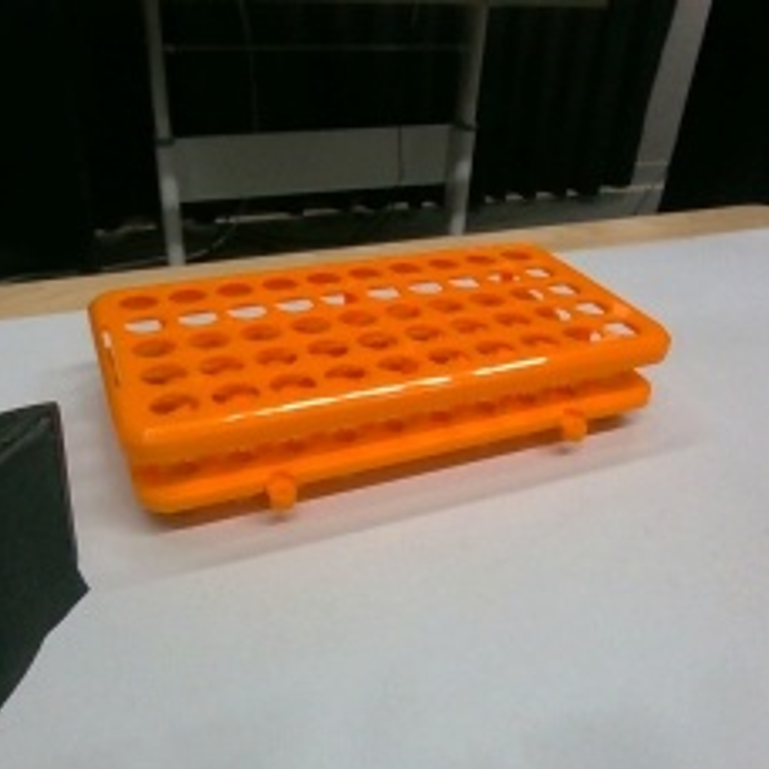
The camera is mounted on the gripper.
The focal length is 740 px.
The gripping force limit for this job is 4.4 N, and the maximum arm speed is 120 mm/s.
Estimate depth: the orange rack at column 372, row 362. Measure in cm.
30.3 cm.
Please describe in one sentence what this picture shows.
An orange plastic rack with rows of holes rests on a white-covered table, with a dark object at the left edge and dark curtains in the background.
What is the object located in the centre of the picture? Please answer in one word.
Rack
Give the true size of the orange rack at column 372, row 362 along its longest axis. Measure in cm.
24.1 cm.
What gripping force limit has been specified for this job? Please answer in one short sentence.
The gripping force limit is 4.4 N.
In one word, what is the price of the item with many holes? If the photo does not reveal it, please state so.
Unknown
